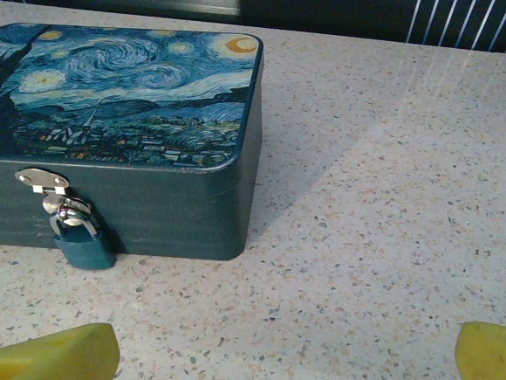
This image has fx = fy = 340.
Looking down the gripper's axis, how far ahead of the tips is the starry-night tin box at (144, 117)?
9.7 cm

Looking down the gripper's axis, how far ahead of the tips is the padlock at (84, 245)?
8.2 cm

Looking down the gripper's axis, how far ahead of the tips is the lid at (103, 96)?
11.2 cm

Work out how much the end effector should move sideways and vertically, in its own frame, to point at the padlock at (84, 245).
10.4 cm to the left, 2.1 cm down

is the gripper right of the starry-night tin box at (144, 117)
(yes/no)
yes

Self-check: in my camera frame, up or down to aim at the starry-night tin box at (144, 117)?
up

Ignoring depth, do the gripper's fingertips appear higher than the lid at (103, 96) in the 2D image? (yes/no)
no

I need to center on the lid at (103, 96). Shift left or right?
left

